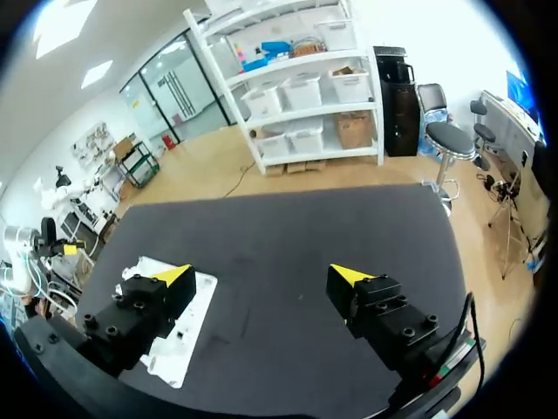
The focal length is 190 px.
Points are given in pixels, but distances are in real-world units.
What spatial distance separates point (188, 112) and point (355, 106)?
10.187 ft

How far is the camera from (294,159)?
1517 millimetres

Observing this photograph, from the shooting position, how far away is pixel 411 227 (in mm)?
262

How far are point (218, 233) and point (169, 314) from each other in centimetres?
36.5

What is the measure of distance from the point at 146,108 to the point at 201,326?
14.429 feet

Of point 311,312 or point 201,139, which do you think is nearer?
point 311,312

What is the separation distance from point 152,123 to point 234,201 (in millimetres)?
4158

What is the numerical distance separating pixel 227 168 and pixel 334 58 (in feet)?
5.248

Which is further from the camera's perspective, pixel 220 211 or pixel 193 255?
pixel 220 211

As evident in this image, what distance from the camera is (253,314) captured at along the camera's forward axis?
0.869ft

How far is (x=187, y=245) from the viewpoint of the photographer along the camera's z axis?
1.402 ft

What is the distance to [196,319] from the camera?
0.894 ft

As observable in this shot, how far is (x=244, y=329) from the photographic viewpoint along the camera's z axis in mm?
250

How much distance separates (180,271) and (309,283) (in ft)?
0.779

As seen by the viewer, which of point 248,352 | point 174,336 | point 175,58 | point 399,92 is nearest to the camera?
point 248,352

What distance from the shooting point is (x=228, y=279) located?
0.327 m

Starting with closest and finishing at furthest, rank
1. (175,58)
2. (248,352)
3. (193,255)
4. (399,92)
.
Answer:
(248,352)
(193,255)
(399,92)
(175,58)

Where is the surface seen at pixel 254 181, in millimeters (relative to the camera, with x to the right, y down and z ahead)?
(-137, -214, 1716)

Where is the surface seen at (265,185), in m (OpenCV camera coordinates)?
(-0.030, -0.162, 1.620)

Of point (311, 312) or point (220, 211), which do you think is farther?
point (220, 211)

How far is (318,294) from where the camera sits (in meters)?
0.255

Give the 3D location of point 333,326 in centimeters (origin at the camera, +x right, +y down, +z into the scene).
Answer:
(9.3, 17.7, 21.2)

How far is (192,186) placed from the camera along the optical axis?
2.057m
